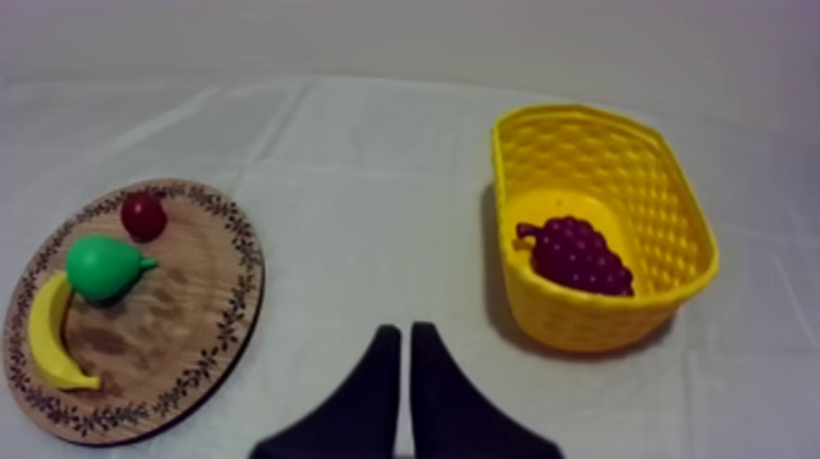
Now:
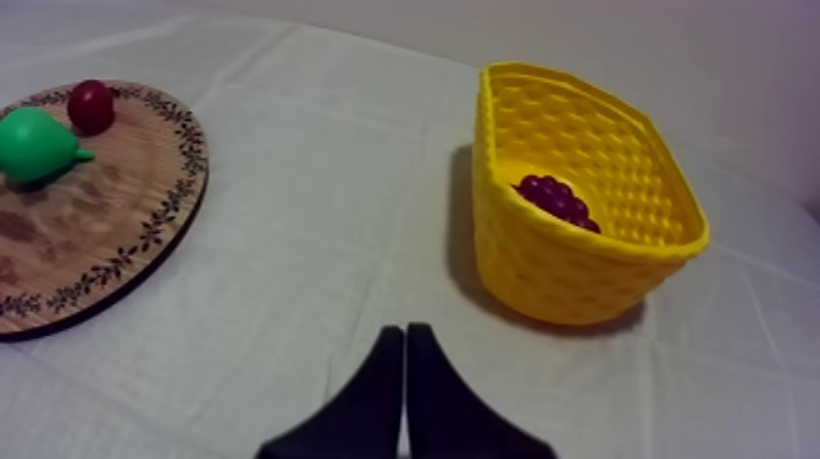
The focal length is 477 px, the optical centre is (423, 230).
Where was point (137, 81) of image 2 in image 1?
[178, 176]
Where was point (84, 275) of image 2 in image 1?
[178, 379]
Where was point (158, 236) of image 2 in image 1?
[233, 334]
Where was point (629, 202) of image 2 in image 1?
[650, 218]
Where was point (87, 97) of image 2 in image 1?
[137, 209]
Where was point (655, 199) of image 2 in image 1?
[673, 217]
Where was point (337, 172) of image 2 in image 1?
[378, 237]
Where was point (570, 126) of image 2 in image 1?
[587, 150]
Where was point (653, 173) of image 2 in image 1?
[669, 191]
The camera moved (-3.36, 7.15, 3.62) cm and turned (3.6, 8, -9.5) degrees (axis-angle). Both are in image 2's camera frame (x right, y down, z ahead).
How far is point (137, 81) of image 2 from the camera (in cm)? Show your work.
Match in image 1: (178, 176)
Lens distortion: too large to triangulate
Estimated depth ≈ 42.3 cm
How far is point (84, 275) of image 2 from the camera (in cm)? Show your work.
Match in image 1: (178, 379)
Lens distortion: too large to triangulate
Estimated depth ≈ 25.5 cm
